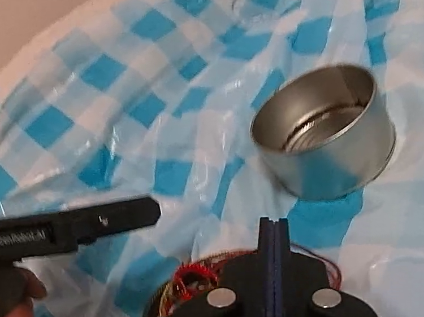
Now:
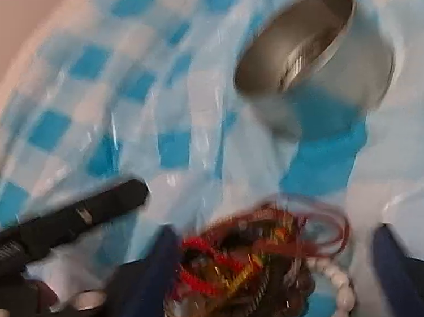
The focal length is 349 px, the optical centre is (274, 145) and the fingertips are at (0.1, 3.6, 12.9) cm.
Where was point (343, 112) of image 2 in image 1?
[343, 179]
